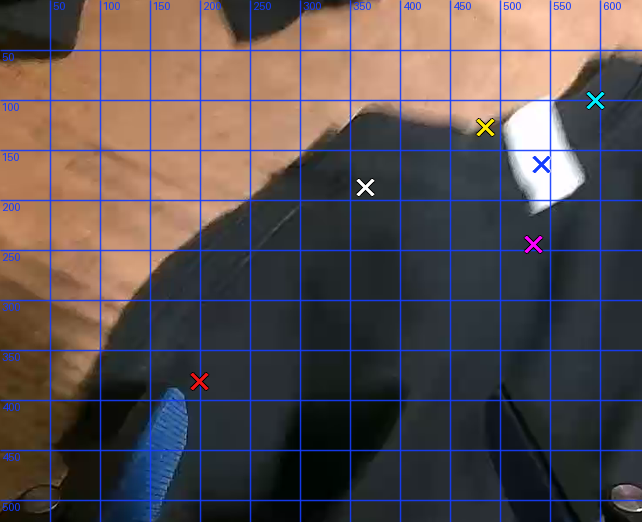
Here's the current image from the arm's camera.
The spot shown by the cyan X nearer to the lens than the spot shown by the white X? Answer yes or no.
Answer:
No.
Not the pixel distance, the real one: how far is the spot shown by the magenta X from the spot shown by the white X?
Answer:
Approx. 70 mm.
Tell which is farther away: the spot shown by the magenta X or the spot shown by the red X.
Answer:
The spot shown by the magenta X.
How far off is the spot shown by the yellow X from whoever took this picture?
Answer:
Approx. 192 mm.
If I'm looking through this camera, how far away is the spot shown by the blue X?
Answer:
Approx. 194 mm.
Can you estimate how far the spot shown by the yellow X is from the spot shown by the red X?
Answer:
Approx. 136 mm.
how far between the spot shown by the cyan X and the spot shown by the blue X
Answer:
Approx. 47 mm.
